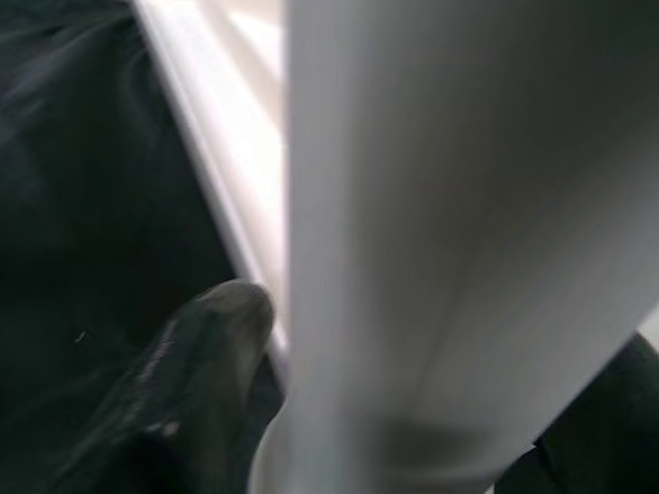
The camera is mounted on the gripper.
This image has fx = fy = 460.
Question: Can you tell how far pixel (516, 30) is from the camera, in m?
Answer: 0.09 meters.

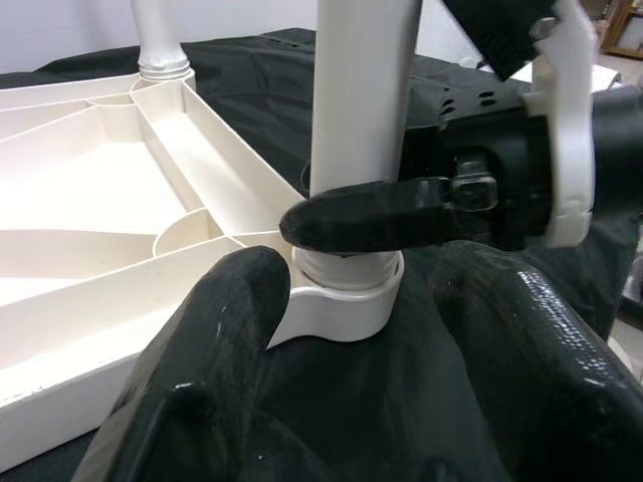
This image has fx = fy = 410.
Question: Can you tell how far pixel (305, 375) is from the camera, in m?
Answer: 0.17 meters.

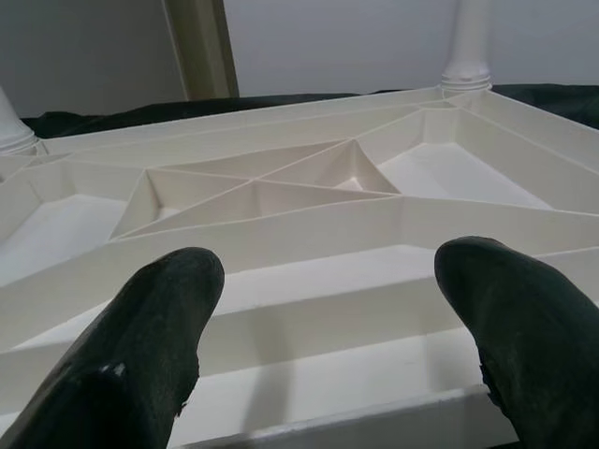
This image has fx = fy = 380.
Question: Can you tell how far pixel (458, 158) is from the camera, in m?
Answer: 0.32 meters.

